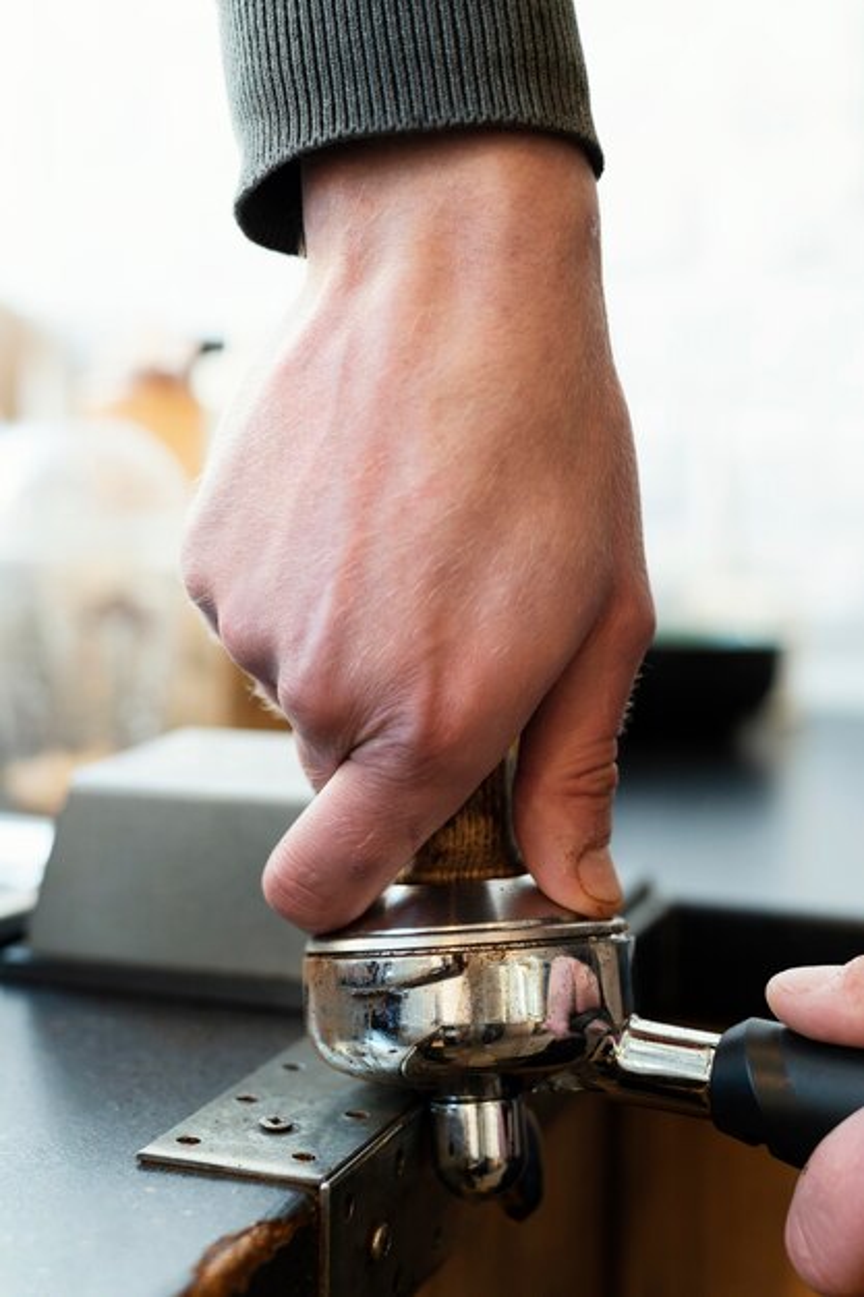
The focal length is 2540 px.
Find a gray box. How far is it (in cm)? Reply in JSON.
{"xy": [175, 860], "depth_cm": 68.3}
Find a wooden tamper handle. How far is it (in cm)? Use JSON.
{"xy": [473, 838], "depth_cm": 54.2}
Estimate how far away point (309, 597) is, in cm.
50.8
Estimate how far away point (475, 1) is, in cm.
53.6
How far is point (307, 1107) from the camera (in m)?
0.559
